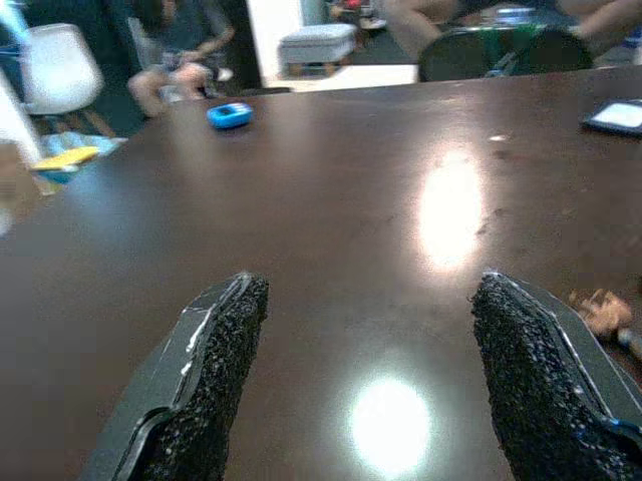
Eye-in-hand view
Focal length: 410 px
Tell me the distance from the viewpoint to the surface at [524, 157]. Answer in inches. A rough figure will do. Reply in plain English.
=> The range from the camera to the surface at [524, 157] is 18 inches.
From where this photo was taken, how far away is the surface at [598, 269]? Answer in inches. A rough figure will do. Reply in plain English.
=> The surface at [598, 269] has a depth from the camera of 12 inches.
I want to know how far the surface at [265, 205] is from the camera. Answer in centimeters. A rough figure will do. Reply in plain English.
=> The surface at [265, 205] lies at roughly 44 centimeters from the camera.
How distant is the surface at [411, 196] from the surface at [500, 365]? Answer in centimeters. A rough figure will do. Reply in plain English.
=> Measured in 3D, the distance from the surface at [500, 365] to the surface at [411, 196] is 33 centimeters.
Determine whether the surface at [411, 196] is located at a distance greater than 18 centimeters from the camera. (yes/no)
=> Yes.
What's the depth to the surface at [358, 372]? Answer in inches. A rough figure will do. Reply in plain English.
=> Along the camera's viewing axis, the surface at [358, 372] is 10 inches out.
